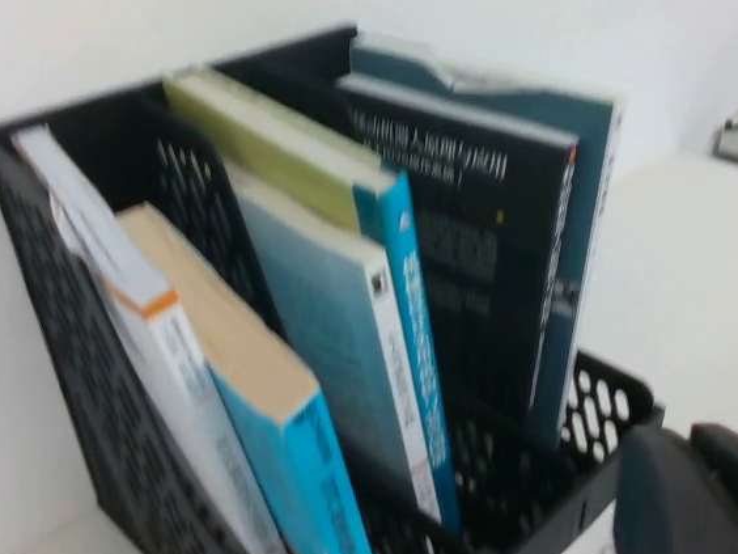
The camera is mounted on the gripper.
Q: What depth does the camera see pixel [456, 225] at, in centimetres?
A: approx. 48.5 cm
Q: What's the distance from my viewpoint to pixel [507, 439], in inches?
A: approx. 18.7 in
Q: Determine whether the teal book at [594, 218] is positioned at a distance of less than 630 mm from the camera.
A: yes
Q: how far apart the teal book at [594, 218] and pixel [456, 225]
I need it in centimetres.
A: approx. 9.1 cm
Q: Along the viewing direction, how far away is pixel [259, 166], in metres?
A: approx. 0.400 m
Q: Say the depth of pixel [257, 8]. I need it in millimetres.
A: approx. 490 mm
